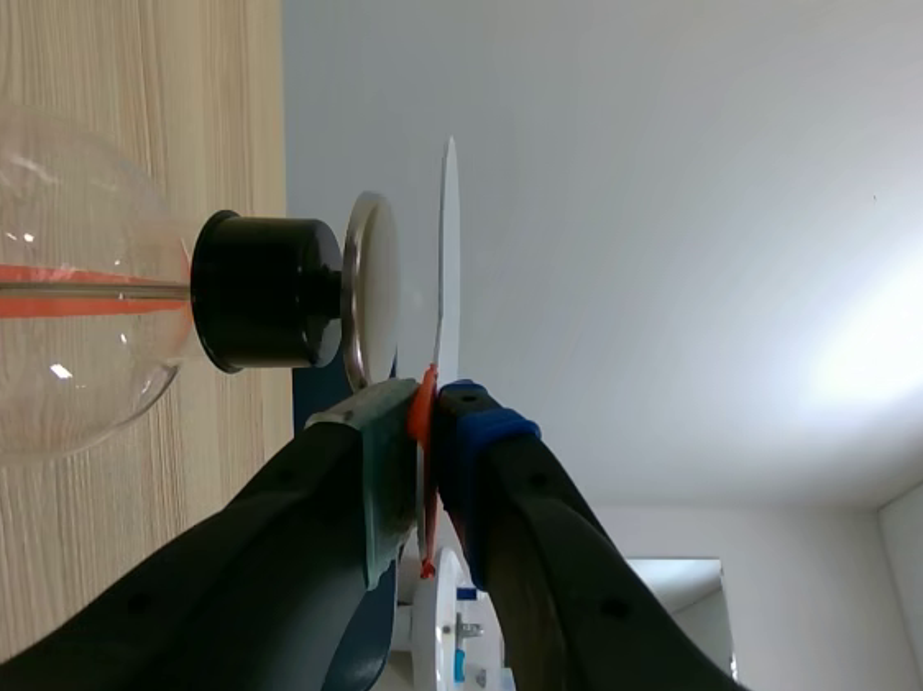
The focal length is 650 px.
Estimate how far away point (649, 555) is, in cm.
267.0
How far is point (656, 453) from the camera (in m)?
2.296
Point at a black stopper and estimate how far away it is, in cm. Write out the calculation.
Position in the image: (265, 274)
Edge pixels: (266, 219), (266, 366)
Size in the image = 366 - 219 = 147 px
True size ≈ 3.4 cm
Depth = focal length × true size / size in the image = 650 × 3.4 / 147 = 15.0 cm
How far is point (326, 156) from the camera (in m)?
1.202
